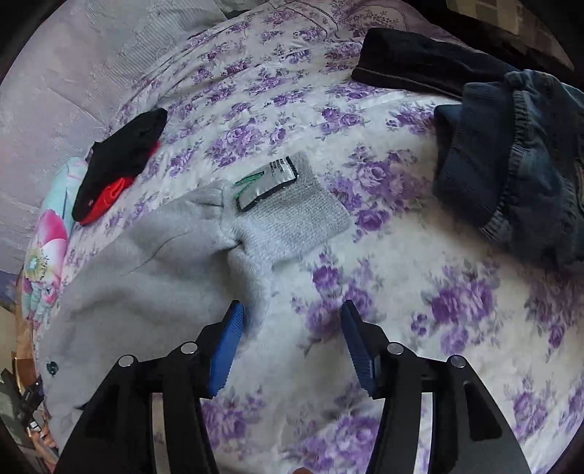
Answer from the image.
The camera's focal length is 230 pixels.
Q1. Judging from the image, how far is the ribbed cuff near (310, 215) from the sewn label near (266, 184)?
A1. 4.7 cm.

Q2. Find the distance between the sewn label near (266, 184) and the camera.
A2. 16.9 cm.

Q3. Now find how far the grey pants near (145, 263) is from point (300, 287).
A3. 13.6 cm.

